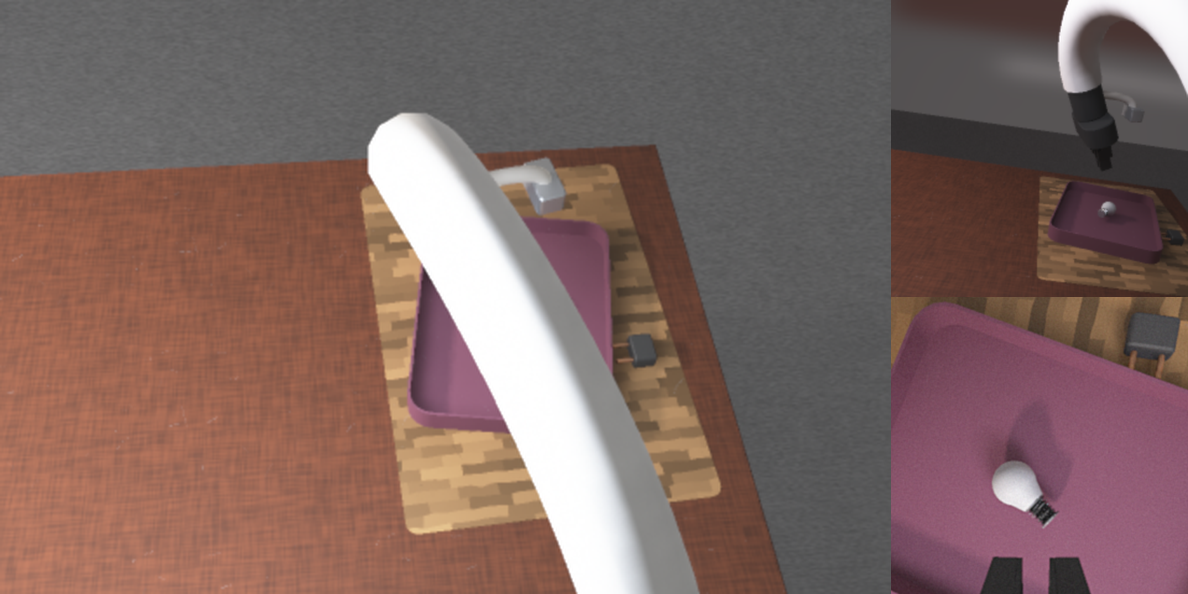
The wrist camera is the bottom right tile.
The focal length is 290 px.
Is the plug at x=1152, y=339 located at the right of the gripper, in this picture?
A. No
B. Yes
B
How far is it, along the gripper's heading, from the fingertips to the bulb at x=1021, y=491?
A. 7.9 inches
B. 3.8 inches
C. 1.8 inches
B
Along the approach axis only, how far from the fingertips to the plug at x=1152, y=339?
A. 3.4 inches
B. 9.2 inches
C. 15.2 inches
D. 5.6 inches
D
